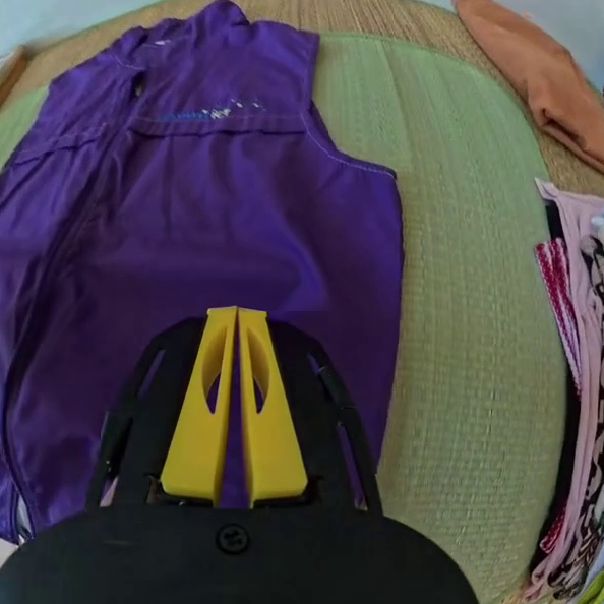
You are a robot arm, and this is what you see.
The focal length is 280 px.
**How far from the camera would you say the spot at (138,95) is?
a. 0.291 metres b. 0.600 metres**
a.

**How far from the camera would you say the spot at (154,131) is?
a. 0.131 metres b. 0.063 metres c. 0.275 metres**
c.

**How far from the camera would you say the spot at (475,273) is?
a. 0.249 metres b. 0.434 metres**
a.

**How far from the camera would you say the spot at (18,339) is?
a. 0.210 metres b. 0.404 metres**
a.

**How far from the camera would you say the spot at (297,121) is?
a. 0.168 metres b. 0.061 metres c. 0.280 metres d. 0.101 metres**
c.

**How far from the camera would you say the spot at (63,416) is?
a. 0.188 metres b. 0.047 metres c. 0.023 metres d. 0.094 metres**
a.

